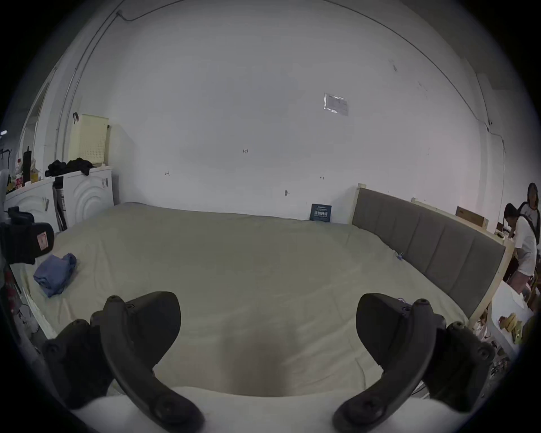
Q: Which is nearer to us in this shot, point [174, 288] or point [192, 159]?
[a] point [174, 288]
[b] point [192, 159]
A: [a] point [174, 288]
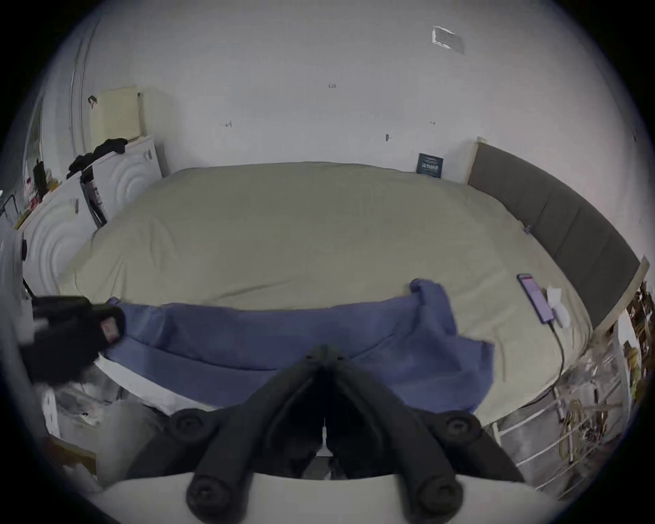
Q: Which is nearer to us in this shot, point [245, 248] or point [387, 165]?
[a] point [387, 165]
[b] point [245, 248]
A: [b] point [245, 248]
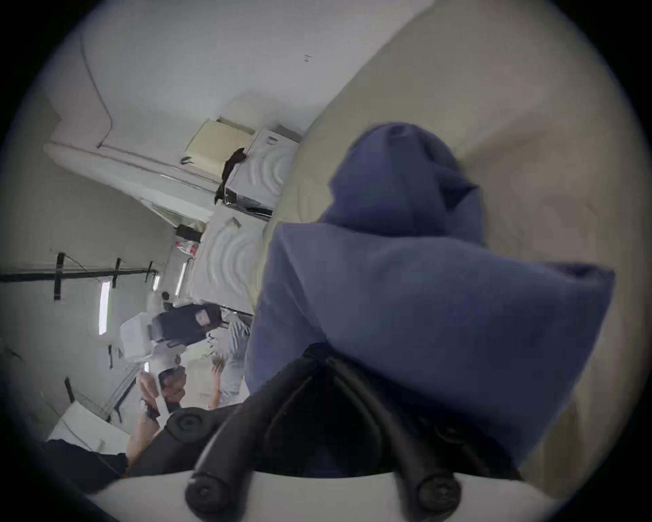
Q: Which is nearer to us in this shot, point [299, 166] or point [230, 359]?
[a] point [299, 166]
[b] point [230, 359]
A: [a] point [299, 166]
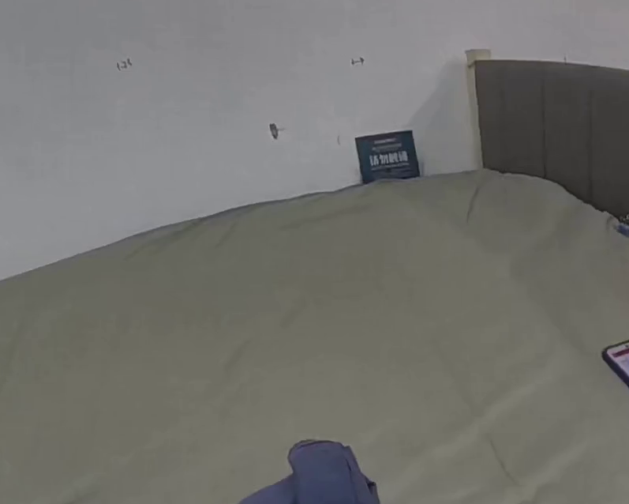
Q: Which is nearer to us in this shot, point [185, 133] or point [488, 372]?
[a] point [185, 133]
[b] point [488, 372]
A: [b] point [488, 372]
